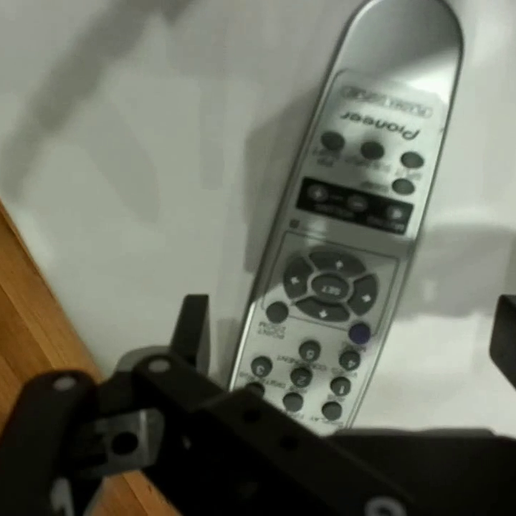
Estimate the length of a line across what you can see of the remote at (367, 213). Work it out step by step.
Real span: about 4.7 cm
Edges: (286, 188), (418, 229)
Span in pixels = sqrt((418 - 286)^2 + (229 - 188)^2) = 138 px
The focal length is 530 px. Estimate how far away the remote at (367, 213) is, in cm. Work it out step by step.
Depth = focal length * real span / span in pixels = 530 * 4.7 / 138 = 18.1 cm
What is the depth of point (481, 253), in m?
0.18
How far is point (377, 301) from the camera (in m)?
0.19
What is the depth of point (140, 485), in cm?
87.7
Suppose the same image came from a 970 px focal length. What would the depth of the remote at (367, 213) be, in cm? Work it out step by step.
Depth = focal length * real span / span in pixels = 970 * 4.7 / 138 = 33.0 cm
